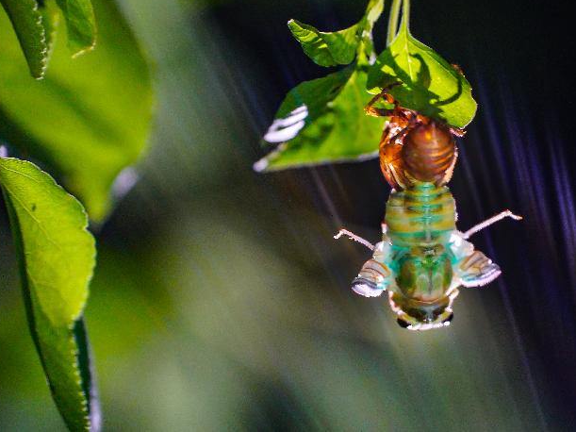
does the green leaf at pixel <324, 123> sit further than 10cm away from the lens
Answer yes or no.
Yes.
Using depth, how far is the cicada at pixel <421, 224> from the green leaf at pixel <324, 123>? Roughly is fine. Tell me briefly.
approx 3cm
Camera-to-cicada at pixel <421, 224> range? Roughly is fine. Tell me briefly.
About 23cm from the camera.
